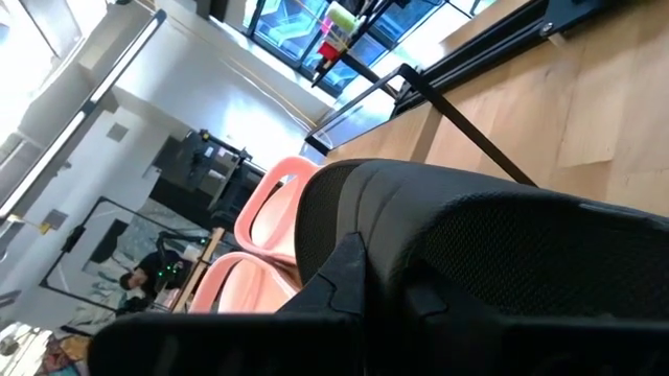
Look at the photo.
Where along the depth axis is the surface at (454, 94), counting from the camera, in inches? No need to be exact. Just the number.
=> 21
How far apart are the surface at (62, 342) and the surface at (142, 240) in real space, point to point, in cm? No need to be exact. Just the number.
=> 117
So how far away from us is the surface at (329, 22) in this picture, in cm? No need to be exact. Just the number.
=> 223
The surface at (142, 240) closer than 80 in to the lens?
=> no
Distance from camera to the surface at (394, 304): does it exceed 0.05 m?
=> yes
